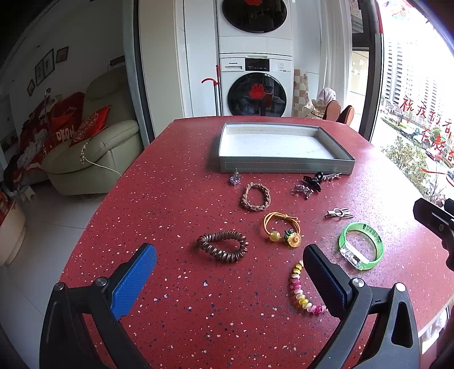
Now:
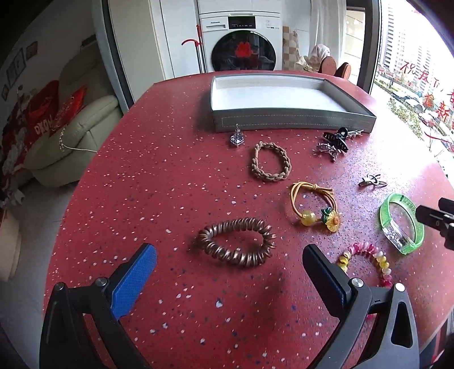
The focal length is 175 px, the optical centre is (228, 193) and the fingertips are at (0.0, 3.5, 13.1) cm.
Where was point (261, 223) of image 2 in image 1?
[239, 234]
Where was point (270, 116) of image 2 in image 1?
[263, 163]
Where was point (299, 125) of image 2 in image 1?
[285, 170]
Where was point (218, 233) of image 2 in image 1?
[211, 239]
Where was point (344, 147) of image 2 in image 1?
[318, 187]
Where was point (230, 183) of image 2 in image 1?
[225, 210]
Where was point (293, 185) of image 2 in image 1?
[267, 214]
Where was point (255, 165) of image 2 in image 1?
[244, 199]
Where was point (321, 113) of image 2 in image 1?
[305, 161]
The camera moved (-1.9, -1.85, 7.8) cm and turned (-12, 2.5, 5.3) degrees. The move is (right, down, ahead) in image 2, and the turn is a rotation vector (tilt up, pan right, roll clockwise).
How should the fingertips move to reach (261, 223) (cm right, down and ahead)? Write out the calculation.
Match in image 1: (239, 234)
Lens distortion: small
Without the rotation = (239, 234) rotated by (12, -2.5, -5.3) degrees = (233, 196)
Shift in x = 233 - 261 = -28 px
Pixels from centre = 233 - 228 = 5 px
Depth = (focal length · move right - pixels from centre · move ahead) / shift = (175 · (-1.9) - 5 · 7.8) / (-28) = (-332.5 - 39) / (-28) = -371.5 / (-28) = 13.3 cm
Right of the camera = (x - centre x) · depth / focal length = (261 - 228) · 13.3 / 175 = 2.5 cm
Down from the camera = (y - centre y) · depth / focal length = (223 - 193) · 13.3 / 175 = 2.3 cm
Offset = (right, down, depth) - fingertips = (2.5, 2.3, 13.3) - (0.0, 3.5, 13.1) = (2.5, -1.2, 0.2) cm
Between the fingers? maybe
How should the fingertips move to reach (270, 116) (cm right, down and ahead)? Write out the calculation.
Match in image 1: (263, 163)
Lens distortion: too large to triangulate
Depth ≈ 22.1 cm
Right of the camera ≈ 5.7 cm
Down from the camera ≈ -10.7 cm
Offset = (right, down, depth) - fingertips = (5.7, -10.7, 22.1) - (0.0, 3.5, 13.1) = (5.7, -14.2, 9.0) cm
Between the fingers? no
